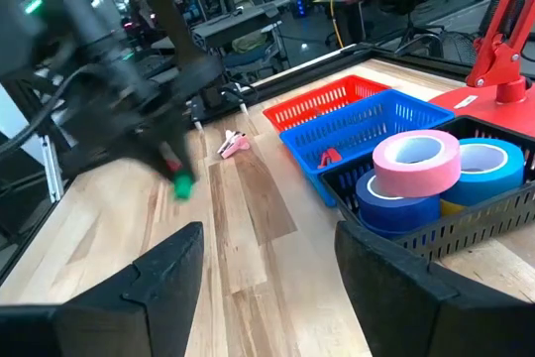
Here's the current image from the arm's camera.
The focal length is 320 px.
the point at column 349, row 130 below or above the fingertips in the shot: Above
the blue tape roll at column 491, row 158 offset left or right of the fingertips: Right: 18.6 cm
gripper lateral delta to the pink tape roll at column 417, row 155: Right: 12.8 cm
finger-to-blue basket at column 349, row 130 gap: 33.5 cm
